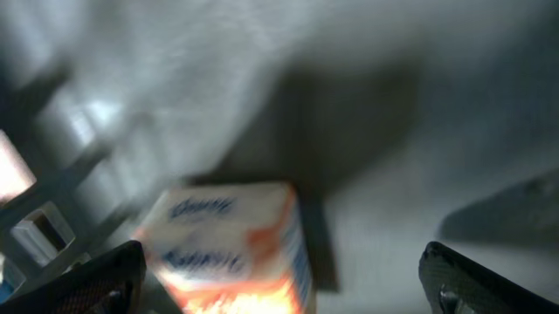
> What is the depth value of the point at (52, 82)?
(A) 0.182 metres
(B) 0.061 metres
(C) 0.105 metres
C
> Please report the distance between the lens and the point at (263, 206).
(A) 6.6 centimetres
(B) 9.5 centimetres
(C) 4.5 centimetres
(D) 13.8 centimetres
B
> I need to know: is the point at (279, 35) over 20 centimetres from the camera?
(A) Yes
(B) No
B
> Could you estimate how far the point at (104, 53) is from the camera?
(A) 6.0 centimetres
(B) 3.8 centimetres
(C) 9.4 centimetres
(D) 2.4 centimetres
C
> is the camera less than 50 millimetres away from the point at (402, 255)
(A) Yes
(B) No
B
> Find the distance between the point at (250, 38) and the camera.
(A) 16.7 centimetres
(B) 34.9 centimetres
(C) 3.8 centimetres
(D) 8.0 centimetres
D
